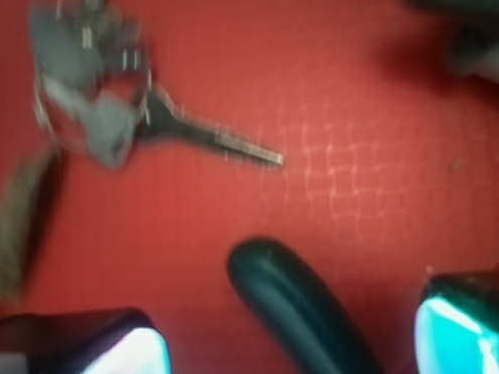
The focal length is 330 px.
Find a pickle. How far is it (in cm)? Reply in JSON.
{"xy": [311, 338], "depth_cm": 9.6}
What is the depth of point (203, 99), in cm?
12.1
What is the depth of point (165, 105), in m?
0.120
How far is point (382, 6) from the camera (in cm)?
12.1
